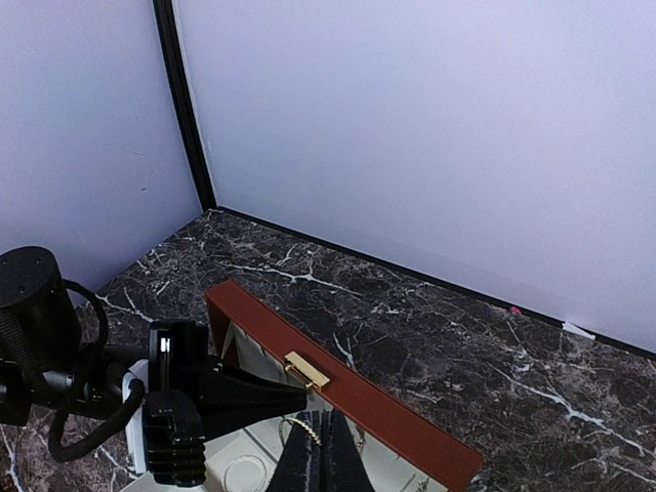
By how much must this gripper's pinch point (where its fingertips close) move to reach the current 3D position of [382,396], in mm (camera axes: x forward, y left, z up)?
(100, -38, -36)

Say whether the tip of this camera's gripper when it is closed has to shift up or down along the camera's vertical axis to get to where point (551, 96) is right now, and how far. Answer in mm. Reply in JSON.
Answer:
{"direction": "up", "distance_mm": 235}

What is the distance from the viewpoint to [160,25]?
592 millimetres

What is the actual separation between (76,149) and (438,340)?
0.723 m

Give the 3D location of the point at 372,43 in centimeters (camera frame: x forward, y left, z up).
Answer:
(43.3, -7.6, 28.5)

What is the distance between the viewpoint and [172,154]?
29.60 inches

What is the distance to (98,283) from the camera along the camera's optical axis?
67.4 centimetres

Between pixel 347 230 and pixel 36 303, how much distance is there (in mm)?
561

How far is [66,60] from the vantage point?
1.534ft

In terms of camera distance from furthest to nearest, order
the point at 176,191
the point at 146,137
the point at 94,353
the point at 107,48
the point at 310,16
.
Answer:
the point at 176,191, the point at 146,137, the point at 107,48, the point at 310,16, the point at 94,353

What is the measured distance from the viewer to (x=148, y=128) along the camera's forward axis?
2.208 ft

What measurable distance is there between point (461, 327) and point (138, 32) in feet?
2.678

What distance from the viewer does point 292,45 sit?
50.3 centimetres

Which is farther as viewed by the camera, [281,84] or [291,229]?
[291,229]

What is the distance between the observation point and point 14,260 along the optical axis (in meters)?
0.156

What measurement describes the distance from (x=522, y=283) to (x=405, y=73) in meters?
0.369

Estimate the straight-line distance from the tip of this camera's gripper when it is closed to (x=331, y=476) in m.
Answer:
0.033

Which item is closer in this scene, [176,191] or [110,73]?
[110,73]

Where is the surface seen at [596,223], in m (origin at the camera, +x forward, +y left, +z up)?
(0.378, -0.382, 0.031)

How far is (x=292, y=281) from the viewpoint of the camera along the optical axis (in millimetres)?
601

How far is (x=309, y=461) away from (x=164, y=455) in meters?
0.083

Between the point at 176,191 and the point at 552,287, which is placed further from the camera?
the point at 176,191

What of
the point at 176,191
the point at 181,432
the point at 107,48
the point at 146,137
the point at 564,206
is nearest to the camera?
the point at 181,432

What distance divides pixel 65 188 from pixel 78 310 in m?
0.241

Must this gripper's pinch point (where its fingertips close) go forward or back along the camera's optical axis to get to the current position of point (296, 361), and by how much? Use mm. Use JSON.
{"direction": "forward", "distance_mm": 116}

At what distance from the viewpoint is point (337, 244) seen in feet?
2.295

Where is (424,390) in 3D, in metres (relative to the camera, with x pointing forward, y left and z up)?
(0.415, -0.138, -0.185)
